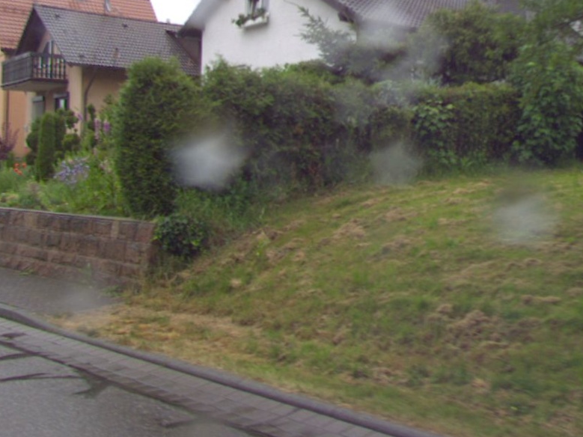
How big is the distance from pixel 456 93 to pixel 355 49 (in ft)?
10.7

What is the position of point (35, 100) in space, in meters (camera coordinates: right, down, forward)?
(-12.05, -5.53, 37.19)

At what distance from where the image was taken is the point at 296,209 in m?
10.2

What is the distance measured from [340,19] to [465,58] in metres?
5.52

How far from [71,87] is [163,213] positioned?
24652mm

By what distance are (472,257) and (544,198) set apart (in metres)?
2.14

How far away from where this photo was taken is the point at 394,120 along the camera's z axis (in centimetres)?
1184

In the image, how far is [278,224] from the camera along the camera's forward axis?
9.66m

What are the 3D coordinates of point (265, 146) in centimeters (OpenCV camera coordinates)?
(-35, -98, 1043)

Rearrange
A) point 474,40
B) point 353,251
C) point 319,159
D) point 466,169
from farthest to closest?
point 474,40 > point 466,169 > point 319,159 > point 353,251

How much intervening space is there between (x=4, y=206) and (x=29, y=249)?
282 cm

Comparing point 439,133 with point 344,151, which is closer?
point 344,151

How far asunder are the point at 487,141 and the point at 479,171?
790 millimetres

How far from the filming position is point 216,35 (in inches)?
961

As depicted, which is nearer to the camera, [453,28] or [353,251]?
[353,251]

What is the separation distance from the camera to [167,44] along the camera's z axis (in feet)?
117

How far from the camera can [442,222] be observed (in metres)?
8.48

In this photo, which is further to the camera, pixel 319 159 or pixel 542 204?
pixel 319 159

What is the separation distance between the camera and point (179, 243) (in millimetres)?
9284

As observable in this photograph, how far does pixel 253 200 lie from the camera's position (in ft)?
33.5

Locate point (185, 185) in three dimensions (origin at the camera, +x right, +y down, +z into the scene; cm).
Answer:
(-133, -42, 980)

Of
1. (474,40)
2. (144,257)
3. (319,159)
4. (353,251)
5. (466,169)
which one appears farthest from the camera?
(474,40)

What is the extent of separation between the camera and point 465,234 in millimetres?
7908
